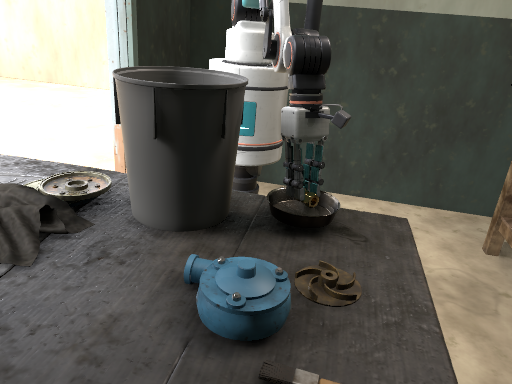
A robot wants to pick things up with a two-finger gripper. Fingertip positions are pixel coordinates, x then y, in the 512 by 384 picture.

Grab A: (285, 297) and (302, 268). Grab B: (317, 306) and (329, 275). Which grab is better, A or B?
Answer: B

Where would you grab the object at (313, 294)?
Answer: [[349, 274], [351, 307]]

